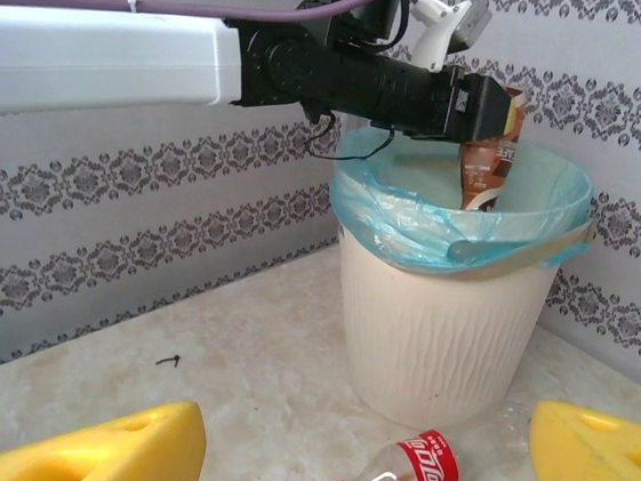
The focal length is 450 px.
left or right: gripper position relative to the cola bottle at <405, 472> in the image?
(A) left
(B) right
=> A
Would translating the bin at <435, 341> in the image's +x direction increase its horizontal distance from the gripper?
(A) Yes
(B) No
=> A
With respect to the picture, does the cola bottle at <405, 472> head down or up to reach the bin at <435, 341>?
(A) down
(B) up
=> B
